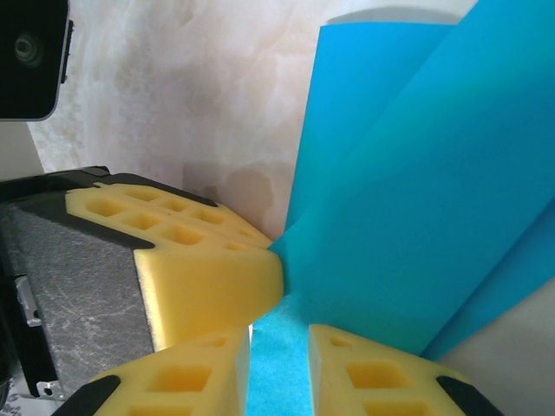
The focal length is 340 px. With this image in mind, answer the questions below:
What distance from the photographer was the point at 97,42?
0.201 meters

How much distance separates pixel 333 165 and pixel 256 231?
0.120 feet

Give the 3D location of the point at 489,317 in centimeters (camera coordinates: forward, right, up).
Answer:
(6.5, 4.1, -2.0)

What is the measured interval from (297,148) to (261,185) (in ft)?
0.064

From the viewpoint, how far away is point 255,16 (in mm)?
105

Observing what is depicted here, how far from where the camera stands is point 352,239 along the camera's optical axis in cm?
7.9

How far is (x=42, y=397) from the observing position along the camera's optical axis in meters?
0.102

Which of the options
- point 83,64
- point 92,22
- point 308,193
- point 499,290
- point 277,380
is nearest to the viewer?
point 499,290

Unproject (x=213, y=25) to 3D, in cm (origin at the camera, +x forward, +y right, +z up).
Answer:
(12.0, -2.3, 6.6)

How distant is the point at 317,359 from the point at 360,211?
0.034 meters

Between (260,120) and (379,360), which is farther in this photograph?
(260,120)

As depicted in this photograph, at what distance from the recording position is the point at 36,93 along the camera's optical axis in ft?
0.298

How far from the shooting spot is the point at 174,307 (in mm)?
80

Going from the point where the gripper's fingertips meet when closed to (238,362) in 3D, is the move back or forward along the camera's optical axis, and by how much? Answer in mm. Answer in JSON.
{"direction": "back", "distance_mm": 20}

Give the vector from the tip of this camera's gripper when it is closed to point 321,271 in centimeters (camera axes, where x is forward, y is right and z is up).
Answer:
(-0.7, 1.0, 2.0)

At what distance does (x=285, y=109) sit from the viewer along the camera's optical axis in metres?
0.100

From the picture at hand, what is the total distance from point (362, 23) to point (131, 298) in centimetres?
8.4

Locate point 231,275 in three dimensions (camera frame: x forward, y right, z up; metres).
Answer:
(0.085, -0.011, -0.016)

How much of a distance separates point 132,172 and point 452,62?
16.9cm

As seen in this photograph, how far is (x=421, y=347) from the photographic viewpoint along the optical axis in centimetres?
7.2

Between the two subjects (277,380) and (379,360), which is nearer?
(379,360)

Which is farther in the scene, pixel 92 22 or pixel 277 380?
pixel 92 22

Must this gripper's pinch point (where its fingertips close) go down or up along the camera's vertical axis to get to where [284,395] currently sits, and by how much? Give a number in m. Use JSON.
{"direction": "down", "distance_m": 0.026}

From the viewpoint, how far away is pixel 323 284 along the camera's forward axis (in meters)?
0.086

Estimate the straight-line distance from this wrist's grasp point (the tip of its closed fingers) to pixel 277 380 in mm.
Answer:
27

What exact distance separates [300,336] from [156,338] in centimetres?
4.0

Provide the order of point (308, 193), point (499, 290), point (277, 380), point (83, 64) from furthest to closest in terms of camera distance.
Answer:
1. point (83, 64)
2. point (277, 380)
3. point (308, 193)
4. point (499, 290)
